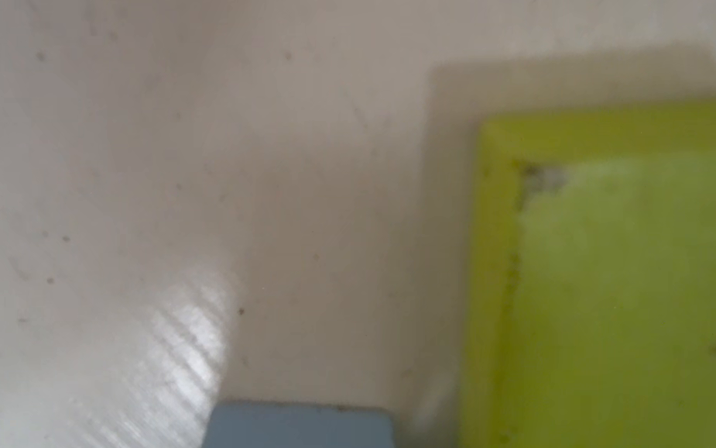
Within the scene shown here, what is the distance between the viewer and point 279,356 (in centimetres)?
8.1

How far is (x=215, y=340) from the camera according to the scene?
79 millimetres

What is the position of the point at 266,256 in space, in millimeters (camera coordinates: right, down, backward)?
(-13, 5, -74)

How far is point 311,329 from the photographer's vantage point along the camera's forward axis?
79 millimetres

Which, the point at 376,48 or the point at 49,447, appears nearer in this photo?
the point at 376,48

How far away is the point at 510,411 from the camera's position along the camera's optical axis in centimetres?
6.7

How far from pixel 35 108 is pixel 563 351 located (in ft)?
0.23

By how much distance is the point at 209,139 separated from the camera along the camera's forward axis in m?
0.07

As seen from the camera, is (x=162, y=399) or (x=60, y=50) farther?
(x=162, y=399)

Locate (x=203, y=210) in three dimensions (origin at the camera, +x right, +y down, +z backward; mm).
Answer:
(-22, -2, -70)

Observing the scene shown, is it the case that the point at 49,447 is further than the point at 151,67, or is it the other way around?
the point at 49,447

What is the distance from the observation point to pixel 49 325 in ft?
0.25

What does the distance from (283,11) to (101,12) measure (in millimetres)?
22

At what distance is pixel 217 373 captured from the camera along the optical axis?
8.1 centimetres

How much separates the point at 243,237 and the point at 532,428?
44mm

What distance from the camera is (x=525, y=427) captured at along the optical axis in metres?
0.07

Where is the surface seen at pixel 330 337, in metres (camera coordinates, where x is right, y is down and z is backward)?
(-0.004, 0.017, -0.080)

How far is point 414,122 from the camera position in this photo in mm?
68

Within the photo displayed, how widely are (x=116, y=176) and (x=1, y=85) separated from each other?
17mm

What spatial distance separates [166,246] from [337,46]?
0.114ft

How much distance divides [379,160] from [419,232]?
11 mm
